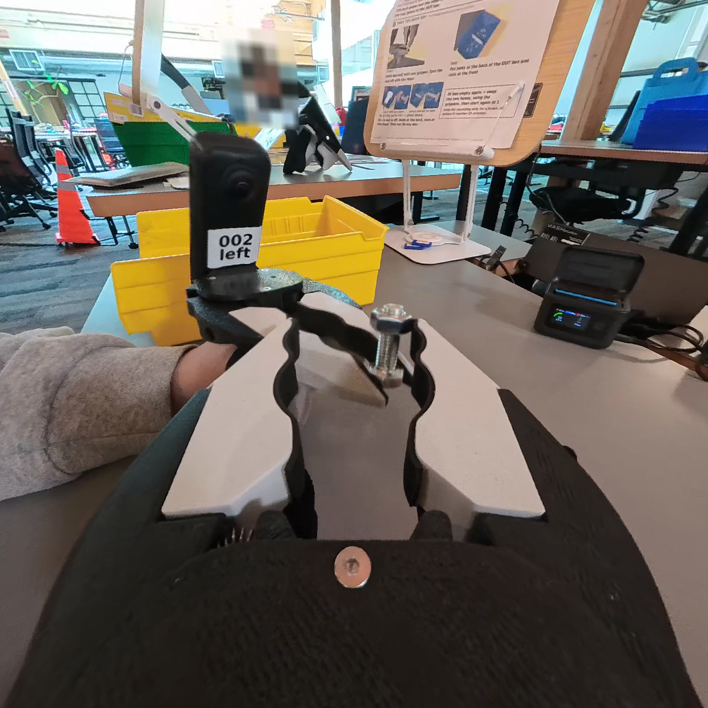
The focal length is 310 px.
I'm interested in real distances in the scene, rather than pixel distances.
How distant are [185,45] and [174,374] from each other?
23.677ft

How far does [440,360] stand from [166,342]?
34.1 cm

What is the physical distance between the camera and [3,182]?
123.38 inches

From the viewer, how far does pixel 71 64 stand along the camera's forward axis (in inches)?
185.40

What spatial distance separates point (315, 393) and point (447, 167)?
4.594 m

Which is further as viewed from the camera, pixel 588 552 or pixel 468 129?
pixel 468 129

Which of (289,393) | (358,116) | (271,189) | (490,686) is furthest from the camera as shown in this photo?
(358,116)

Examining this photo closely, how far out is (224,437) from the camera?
0.078 m

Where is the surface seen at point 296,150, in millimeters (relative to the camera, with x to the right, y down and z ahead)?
(-131, -460, 703)

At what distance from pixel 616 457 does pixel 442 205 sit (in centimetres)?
403.9

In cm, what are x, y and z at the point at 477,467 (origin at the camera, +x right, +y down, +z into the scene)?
(2.8, 2.5, 7.0)

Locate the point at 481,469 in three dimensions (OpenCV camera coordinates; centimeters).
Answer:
(2.8, 2.6, 7.0)

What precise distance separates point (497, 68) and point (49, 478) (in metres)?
0.692

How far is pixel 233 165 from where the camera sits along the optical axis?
0.597 ft

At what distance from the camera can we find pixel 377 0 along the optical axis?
4.769 metres

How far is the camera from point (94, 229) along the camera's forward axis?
121.69 inches

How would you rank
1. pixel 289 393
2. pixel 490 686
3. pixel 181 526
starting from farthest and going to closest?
1. pixel 289 393
2. pixel 181 526
3. pixel 490 686

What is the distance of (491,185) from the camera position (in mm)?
2000

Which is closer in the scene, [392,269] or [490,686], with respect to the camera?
[490,686]

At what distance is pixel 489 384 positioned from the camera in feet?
0.309

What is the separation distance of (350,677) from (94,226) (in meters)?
4.266

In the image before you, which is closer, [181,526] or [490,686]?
[490,686]

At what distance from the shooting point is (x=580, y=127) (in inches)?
85.97
